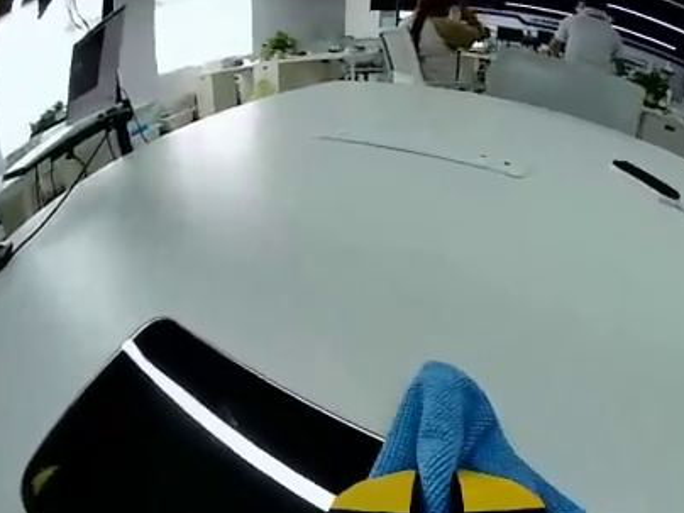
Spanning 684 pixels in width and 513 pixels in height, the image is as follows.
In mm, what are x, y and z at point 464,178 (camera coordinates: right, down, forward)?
(126, -86, 358)

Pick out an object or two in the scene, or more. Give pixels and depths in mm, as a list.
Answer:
- big white oval table (415, 249): 250 mm
- blue knitted cleaning cloth (451, 430): 107 mm

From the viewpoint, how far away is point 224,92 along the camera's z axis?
432.8 centimetres

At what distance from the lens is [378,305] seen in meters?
0.205

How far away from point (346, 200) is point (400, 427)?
233 mm

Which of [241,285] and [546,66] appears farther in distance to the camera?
[546,66]

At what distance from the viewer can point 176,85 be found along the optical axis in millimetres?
4218

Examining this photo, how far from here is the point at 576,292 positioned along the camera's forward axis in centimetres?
19.9

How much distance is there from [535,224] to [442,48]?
1.966m

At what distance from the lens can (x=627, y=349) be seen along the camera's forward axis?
154 mm

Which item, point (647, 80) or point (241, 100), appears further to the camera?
point (241, 100)

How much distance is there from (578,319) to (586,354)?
0.029 meters

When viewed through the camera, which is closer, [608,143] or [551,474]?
[551,474]

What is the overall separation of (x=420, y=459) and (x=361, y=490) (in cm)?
2.5

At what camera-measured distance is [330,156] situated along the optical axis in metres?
0.435

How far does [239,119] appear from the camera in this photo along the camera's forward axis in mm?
732

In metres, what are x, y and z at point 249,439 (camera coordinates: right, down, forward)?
(-0.044, 0.076, 0.138)

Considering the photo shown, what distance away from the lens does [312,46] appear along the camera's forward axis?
4.722 meters
